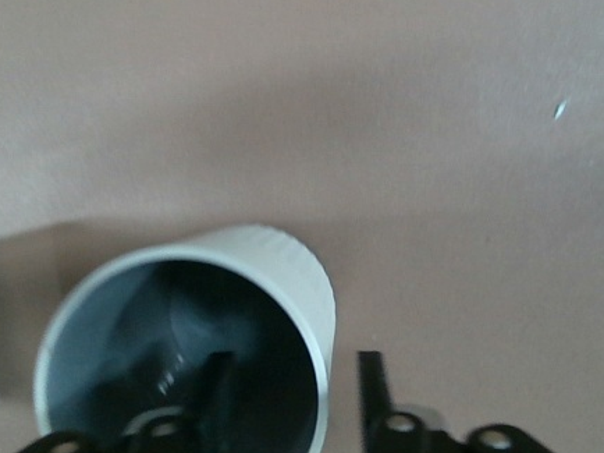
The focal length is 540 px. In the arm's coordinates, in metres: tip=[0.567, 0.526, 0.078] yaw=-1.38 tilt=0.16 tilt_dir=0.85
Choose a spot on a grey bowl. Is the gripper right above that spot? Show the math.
Grey bowl: at (277, 360)
Spot straight below the gripper: (322, 315)
Gap right in the image ≈ -0.017 m
Gap up in the image ≈ -0.014 m
Image right, in the arm's axes = (cos(yaw), sin(yaw)) = (cos(-1.38), sin(-1.38)) = (0.190, -0.982)
Image up, in the arm's axes = (-sin(yaw), cos(yaw)) = (0.982, 0.190)
Move = gap right × image right + gap up × image up = -0.017 × (0.190, -0.982) + (-0.014) × (0.982, 0.190) = (-0.017, 0.014) m
New position = tip + move = (0.567, 0.526) + (-0.017, 0.014) = (0.550, 0.540) m
Length of the move = √((-0.017)² + 0.014²) = 0.022 m
Lined up (within 0.02 m)? 0.022 ≥ 0.02, so no
